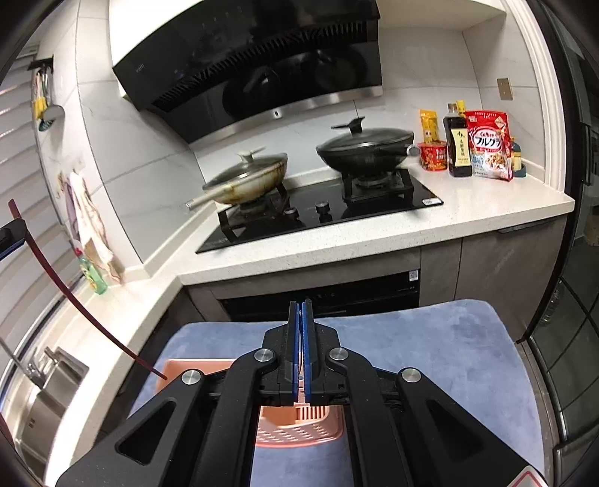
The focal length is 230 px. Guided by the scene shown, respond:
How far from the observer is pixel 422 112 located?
76.3cm

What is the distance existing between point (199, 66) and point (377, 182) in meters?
0.706

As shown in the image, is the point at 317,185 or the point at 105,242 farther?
the point at 317,185

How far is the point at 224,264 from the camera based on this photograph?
586 millimetres

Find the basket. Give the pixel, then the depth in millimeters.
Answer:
(300,431), 189 millimeters

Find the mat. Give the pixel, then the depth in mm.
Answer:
(431,356), 283 mm

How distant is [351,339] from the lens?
362 mm

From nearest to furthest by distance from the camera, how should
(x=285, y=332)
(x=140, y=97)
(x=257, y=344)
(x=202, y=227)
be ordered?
(x=285, y=332) → (x=257, y=344) → (x=140, y=97) → (x=202, y=227)

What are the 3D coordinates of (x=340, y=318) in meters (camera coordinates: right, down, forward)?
(0.072, 0.122, 0.408)

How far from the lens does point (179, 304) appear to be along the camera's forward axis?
617 millimetres

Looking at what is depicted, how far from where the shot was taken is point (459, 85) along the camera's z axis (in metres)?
0.662

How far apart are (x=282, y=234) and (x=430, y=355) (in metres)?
0.474

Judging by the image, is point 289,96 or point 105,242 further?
point 289,96

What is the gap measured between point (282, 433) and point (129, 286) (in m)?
0.760

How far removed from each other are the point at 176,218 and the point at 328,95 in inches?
30.63

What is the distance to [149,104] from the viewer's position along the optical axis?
593mm

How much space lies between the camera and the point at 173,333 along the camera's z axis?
0.560 metres

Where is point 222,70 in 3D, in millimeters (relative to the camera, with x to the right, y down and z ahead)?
(-277, -635, 594)

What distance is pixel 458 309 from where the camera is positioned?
0.331m
